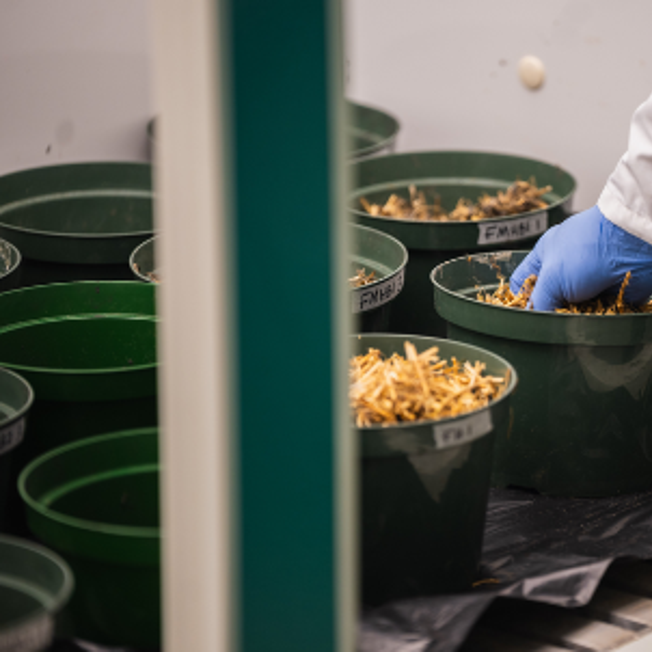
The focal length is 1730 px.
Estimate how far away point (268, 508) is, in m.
0.966
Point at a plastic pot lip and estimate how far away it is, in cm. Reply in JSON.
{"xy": [566, 314], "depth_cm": 132.4}
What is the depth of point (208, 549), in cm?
96.0
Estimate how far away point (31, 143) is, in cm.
163.3
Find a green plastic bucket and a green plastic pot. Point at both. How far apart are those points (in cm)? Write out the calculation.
Green plastic bucket: pixel (363, 257), depth ≈ 154.4 cm
Green plastic pot: pixel (579, 381), depth ≈ 134.3 cm
Difference in the image plane ≈ 21.0 cm
Depth difference = 154.4 - 134.3 = 20.1 cm
Straight-line distance = √(difference in the image plane² + depth difference²) = √(21.0² + 20.1²) = 29.1 cm
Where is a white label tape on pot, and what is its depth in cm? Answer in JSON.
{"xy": [512, 229], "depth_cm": 156.6}
